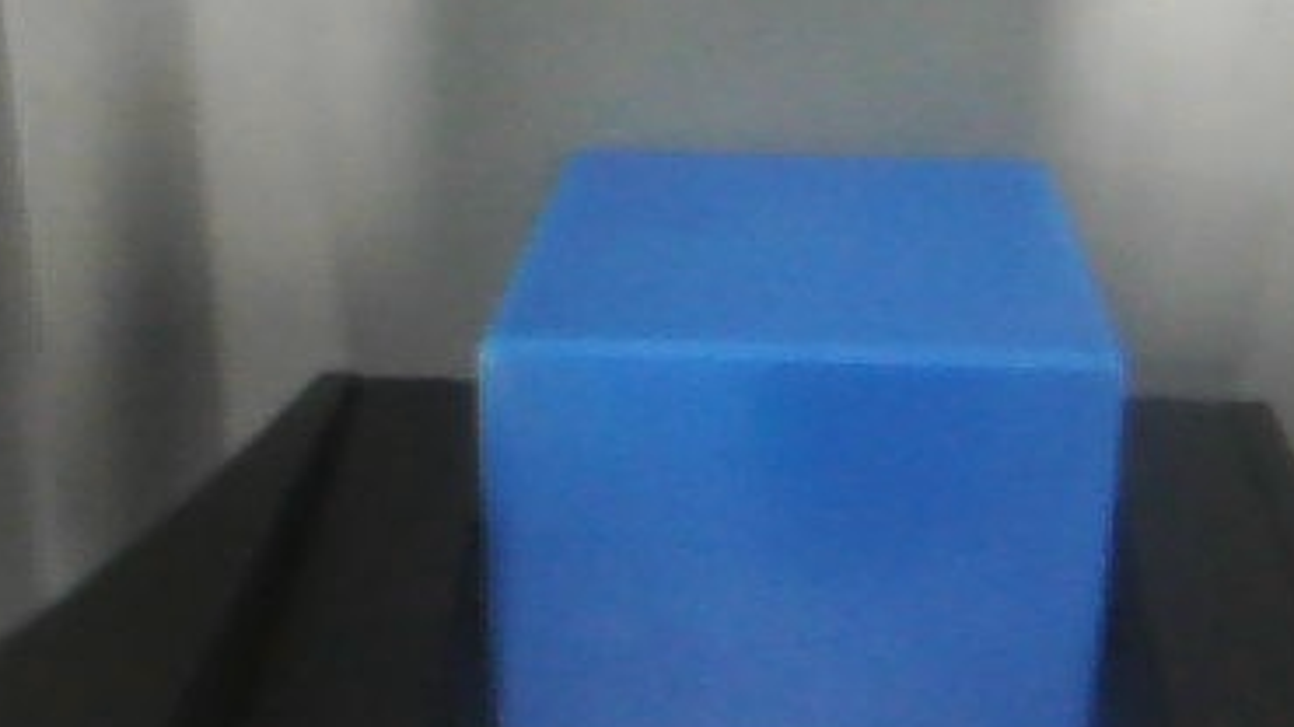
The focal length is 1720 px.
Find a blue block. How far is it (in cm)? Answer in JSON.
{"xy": [802, 396], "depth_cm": 9.4}
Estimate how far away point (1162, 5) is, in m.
0.123
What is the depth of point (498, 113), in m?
0.126
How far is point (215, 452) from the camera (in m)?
0.133
